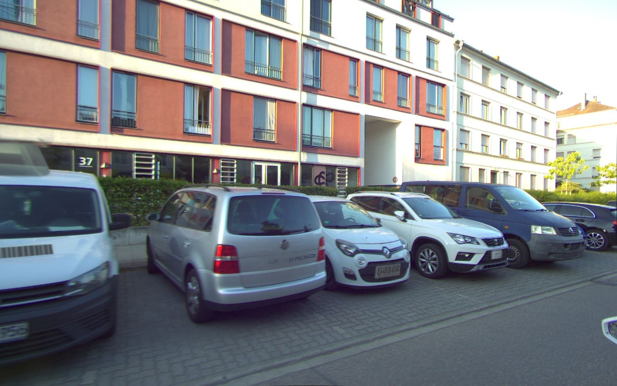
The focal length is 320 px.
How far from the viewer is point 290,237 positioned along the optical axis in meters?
3.86

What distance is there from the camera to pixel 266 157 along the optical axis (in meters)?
17.9

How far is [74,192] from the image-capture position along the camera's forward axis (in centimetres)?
478

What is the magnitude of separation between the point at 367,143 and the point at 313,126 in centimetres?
752

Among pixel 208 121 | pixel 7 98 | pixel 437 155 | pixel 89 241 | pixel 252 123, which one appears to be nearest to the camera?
pixel 89 241

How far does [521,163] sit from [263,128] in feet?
97.6

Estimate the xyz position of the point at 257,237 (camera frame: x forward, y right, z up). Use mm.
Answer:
(3605, -609, -463)

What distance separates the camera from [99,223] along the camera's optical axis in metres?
3.71

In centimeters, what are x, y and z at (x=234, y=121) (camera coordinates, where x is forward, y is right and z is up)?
(1690, -411, 379)

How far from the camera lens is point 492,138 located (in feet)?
99.2

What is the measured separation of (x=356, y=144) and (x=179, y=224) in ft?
58.5

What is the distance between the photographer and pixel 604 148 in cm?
5367

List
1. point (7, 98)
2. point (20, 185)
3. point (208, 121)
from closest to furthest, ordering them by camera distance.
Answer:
point (20, 185) < point (7, 98) < point (208, 121)

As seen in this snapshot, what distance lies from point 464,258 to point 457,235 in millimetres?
456

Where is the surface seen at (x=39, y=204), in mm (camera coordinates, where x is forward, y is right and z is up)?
(4798, -4118, -133)

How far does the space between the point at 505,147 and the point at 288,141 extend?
2461 centimetres

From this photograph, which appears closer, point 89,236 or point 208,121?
point 89,236

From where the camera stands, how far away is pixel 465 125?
2758 centimetres

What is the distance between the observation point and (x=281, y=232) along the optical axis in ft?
12.4

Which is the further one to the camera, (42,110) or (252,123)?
(252,123)

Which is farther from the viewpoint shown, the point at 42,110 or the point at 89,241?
the point at 42,110

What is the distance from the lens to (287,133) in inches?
730

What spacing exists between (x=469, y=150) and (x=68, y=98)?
2834cm
